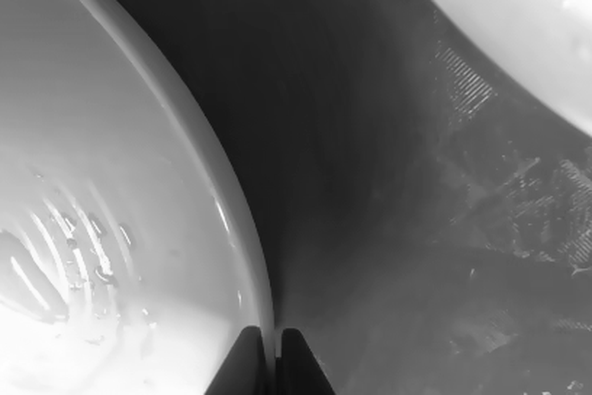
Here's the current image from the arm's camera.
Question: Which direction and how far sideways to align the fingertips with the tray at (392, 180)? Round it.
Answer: 2 centimetres to the right

